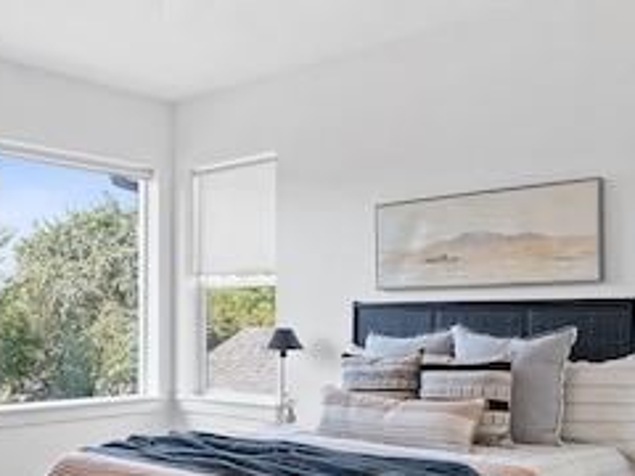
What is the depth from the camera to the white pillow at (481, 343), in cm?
397.5
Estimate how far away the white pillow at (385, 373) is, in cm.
390.2
